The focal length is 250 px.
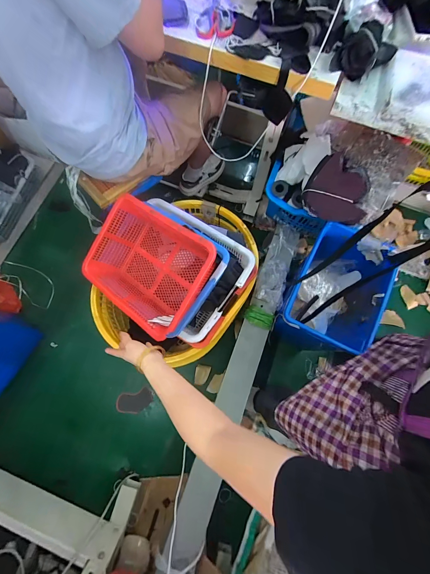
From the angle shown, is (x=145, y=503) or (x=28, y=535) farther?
(x=145, y=503)

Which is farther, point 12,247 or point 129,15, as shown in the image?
point 12,247

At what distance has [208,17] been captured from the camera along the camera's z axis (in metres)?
0.65

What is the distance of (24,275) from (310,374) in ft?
4.53

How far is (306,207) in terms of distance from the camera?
2.652ft

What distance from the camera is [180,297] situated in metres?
0.79

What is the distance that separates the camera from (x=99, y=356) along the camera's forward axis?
1.08 m

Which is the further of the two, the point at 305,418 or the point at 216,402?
the point at 216,402

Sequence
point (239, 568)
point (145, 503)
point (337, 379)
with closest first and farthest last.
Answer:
1. point (337, 379)
2. point (239, 568)
3. point (145, 503)

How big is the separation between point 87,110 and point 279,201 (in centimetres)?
61.6

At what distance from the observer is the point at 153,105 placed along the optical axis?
0.74 meters

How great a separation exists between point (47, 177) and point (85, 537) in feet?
4.65

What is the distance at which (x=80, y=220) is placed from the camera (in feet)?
4.25

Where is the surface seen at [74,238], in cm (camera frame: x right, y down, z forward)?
(-71.3, -24.7, 129.2)

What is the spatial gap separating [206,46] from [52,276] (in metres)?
1.11

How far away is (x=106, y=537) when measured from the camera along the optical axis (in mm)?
776

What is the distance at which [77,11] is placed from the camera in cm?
44.3

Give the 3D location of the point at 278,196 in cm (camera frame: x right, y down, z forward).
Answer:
(22.1, -31.2, 88.2)

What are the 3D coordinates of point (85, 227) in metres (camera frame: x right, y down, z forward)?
(-0.660, -0.304, 1.301)

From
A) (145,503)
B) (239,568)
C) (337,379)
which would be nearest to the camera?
(337,379)

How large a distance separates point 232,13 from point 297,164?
17.59 inches

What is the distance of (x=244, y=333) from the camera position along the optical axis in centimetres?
94.5

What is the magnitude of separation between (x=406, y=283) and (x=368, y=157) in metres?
0.71
